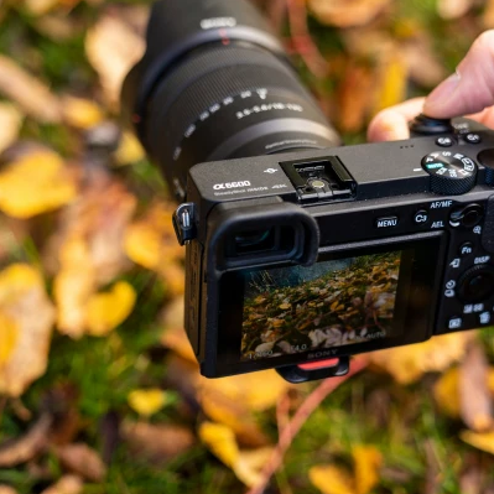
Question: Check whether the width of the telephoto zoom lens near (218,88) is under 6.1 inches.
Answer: Yes

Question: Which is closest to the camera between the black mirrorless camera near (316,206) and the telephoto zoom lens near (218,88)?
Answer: The black mirrorless camera

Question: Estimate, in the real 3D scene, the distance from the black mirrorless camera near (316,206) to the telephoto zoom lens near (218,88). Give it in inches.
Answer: 4.2 inches

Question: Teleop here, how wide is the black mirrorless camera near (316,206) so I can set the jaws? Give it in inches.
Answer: 4.8 inches

